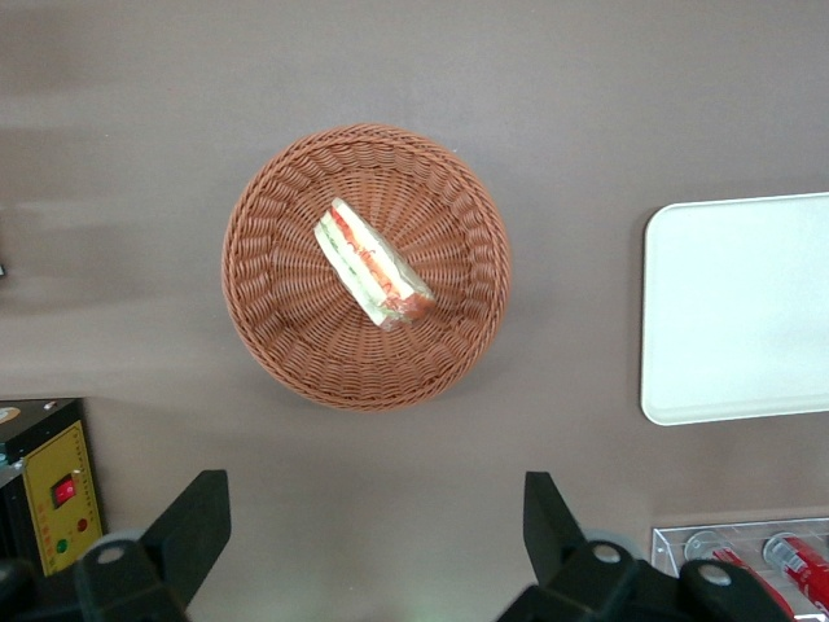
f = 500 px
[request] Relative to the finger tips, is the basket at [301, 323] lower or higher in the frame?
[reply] higher
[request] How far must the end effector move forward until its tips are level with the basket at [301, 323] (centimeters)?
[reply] 40.1
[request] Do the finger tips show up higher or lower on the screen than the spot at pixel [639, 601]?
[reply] higher
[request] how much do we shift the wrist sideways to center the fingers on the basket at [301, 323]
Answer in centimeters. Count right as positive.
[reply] -11.6
